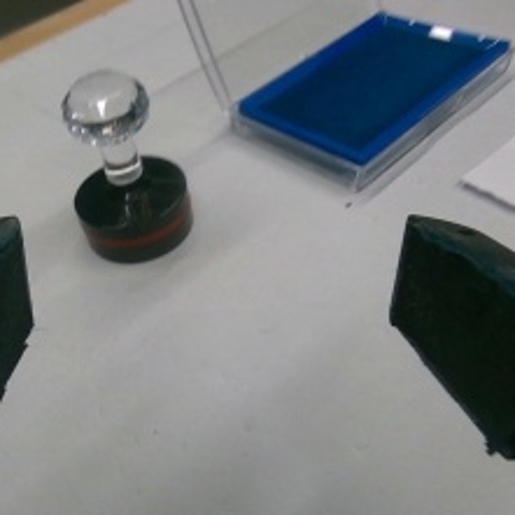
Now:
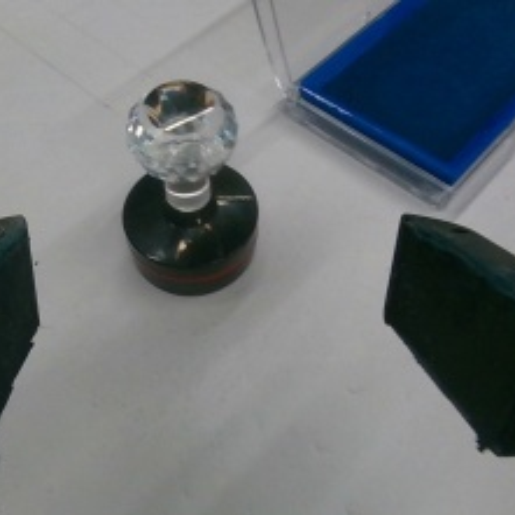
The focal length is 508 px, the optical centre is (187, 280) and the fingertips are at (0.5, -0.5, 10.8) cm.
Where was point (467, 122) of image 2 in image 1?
[380, 121]
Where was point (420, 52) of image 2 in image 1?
[346, 77]
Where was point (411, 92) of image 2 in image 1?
[334, 104]
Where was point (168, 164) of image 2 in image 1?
[101, 139]
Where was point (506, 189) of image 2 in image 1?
[420, 175]
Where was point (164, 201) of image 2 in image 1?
[106, 181]
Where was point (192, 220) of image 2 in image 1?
[127, 193]
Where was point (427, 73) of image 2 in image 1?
[350, 91]
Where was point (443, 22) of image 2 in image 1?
[368, 56]
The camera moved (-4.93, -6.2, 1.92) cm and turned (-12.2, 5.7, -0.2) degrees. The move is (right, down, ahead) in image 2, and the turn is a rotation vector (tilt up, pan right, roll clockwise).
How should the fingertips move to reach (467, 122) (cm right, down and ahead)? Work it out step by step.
Match in image 1: (380, 121)
Lens distortion: small
Corrected for the turn = (380, 121) rotated by (12.2, -5.7, 0.2) degrees = (340, 0)
Parallax in x = 340 - 467 = -127 px
Pixels from centre = 340 - 187 = 153 px
Depth = (focal length * move right - pixels from centre * move ahead) / parallax = (508 * (-4.93) - 153 * 1.92) / (-127) = (-2504.44 - 293.76) / (-127) = -2798.2 / (-127) = 22.0 cm
Right of the camera ~ 12.3 cm
Down from the camera ~ -6.9 cm
Offset = (right, down, depth) - fingertips = (12.3, -6.9, 22.0) - (0.5, -0.5, 10.8) = (11.8, -6.4, 11.2) cm
Between the fingers? no
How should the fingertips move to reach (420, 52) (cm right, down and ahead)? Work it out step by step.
Match in image 1: (346, 77)
Lens distortion: small
Corrected for the turn = (346, 77) rotated by (12.2, -5.7, 0.2) degrees = (308, -54)
Parallax in x = 308 - 420 = -112 px
Pixels from centre = 308 - 187 = 121 px
Depth = (focal length * move right - pixels from centre * move ahead) / parallax = (508 * (-4.93) - 121 * 1.92) / (-112) = (-2504.44 - 232.32) / (-112) = -2736.76 / (-112) = 24.4 cm
Right of the camera ~ 11.3 cm
Down from the camera ~ -11.1 cm
Offset = (right, down, depth) - fingertips = (11.3, -11.1, 24.4) - (0.5, -0.5, 10.8) = (10.8, -10.6, 13.6) cm
Between the fingers? no
